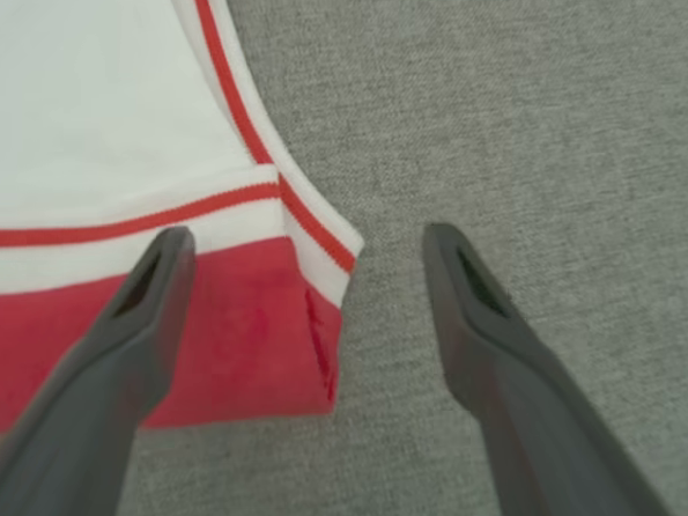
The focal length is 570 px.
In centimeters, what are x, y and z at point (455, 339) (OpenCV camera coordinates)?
(1.7, 1.2, 9.1)

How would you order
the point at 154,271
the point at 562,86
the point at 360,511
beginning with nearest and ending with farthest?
the point at 154,271 → the point at 360,511 → the point at 562,86

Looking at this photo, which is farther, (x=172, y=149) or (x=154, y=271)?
(x=172, y=149)

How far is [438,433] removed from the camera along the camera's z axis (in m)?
0.127

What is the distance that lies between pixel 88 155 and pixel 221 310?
0.047 m

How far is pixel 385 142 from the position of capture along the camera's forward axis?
13.6cm

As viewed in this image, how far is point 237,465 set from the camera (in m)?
0.121

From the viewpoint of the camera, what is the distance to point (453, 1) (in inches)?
5.72

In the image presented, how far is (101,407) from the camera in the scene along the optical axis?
0.071 meters

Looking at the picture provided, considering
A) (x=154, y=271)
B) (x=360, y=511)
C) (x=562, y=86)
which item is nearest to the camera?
(x=154, y=271)

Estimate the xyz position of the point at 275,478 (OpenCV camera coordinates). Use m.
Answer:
(-0.014, 0.045, 0.122)

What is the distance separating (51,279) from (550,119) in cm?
12.2

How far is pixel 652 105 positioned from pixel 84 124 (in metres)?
0.138

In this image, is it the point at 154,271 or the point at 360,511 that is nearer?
the point at 154,271

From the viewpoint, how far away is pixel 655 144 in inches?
5.66

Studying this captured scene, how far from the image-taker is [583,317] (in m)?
0.134

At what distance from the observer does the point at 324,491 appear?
0.123 m

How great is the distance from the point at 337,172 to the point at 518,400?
0.071 m

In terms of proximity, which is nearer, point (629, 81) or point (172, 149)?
point (172, 149)

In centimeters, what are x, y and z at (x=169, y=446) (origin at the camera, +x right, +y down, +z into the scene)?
(-3.6, 3.9, 12.0)

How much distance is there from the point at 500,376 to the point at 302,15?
0.102 meters

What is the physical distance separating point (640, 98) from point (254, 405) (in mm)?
118

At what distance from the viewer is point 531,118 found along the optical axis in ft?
0.462
